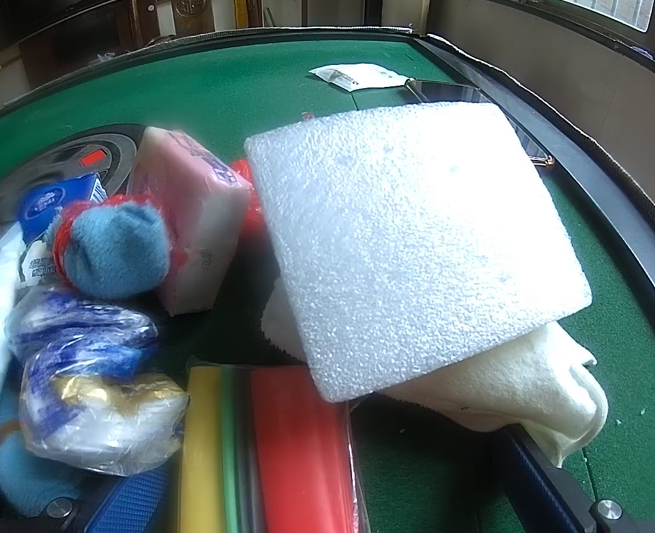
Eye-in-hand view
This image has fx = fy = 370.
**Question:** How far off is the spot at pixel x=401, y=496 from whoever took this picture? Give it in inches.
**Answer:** 3.8 inches.

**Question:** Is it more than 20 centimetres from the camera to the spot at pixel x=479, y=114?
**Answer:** No.

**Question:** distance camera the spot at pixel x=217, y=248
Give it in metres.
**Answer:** 0.120 metres.

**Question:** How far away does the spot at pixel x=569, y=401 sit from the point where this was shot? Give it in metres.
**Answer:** 0.084 metres.

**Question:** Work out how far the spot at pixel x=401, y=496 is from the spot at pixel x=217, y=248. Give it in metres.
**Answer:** 0.099 metres.

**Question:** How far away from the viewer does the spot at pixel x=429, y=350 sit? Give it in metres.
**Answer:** 0.080 metres.

